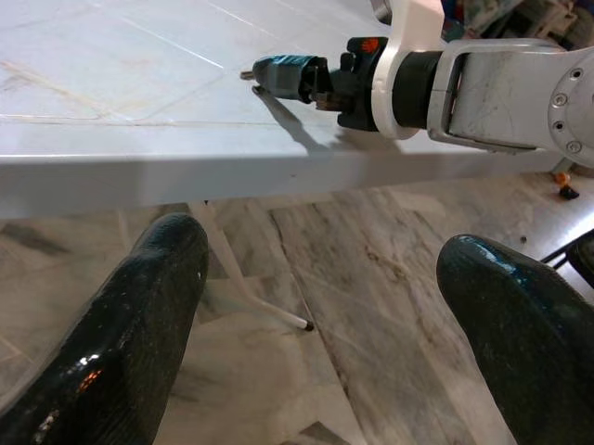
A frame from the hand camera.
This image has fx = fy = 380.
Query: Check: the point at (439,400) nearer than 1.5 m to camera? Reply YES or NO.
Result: YES
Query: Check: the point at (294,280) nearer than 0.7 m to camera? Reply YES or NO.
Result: NO
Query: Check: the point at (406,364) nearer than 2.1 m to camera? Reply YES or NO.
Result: YES
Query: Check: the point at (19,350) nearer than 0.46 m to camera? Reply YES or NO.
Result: NO
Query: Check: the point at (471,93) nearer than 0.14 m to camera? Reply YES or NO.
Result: NO
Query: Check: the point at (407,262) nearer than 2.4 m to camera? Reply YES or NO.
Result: YES
